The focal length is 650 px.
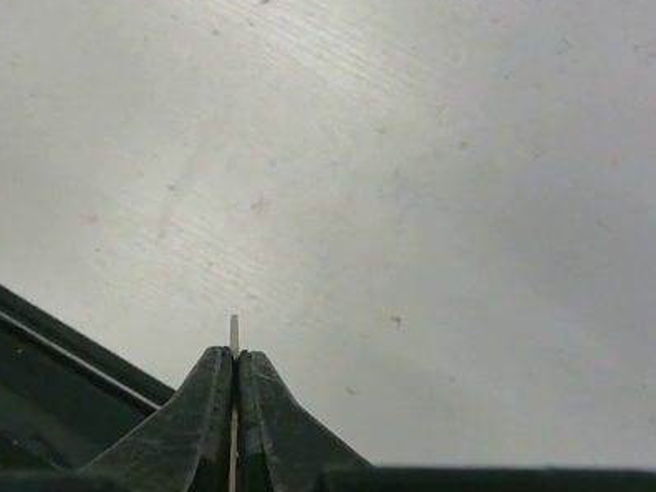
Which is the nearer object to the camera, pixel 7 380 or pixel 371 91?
pixel 371 91

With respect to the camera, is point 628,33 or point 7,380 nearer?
point 628,33

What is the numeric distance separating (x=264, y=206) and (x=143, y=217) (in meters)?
0.07

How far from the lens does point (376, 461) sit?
1.273 ft

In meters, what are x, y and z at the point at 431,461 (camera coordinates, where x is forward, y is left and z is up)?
(0.386, -0.060, -0.126)

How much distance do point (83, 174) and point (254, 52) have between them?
0.12 metres

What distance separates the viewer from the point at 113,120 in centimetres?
36.5

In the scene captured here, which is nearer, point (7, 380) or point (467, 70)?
point (467, 70)

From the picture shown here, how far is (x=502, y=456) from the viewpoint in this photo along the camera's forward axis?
0.38 metres

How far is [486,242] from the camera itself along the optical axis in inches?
14.45

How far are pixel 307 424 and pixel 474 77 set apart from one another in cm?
29.4

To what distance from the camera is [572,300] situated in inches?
14.55

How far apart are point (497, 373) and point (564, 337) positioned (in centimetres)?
4.0

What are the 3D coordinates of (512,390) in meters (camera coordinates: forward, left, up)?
(0.378, -0.103, -0.081)

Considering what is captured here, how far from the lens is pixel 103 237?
376 mm

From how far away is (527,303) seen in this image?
1.217 feet

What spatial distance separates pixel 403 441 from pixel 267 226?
5.87 inches

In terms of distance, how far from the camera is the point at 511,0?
0.35 metres

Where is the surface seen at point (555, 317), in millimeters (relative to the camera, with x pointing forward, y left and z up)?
(371, -123, -39)

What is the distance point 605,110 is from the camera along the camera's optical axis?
35.5 cm

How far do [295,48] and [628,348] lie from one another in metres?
0.24
